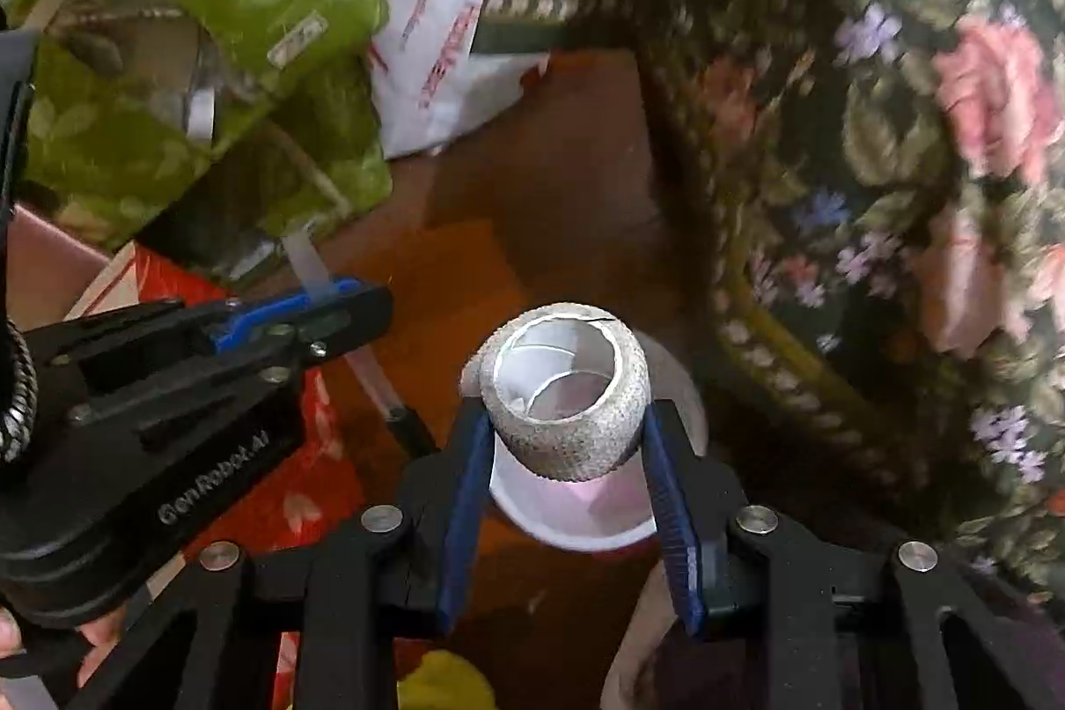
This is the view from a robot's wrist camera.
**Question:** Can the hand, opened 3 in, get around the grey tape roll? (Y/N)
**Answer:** Y.

